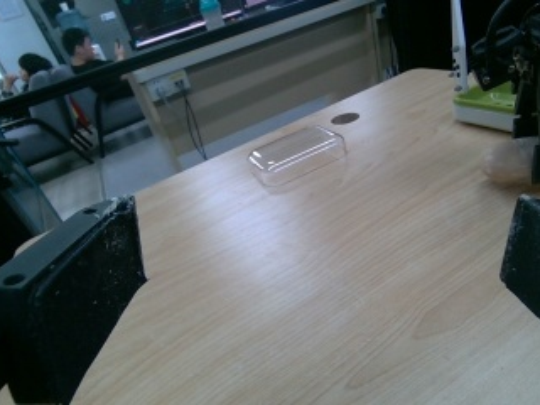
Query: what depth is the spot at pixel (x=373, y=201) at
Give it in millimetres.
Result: 408 millimetres
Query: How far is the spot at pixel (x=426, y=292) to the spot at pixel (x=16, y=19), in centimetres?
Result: 413.9 centimetres
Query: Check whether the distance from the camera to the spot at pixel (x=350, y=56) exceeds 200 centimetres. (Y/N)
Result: N
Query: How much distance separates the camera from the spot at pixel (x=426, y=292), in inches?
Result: 11.2 inches
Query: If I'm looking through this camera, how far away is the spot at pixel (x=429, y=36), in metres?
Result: 1.163 metres
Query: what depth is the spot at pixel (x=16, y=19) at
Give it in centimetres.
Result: 326.2 centimetres
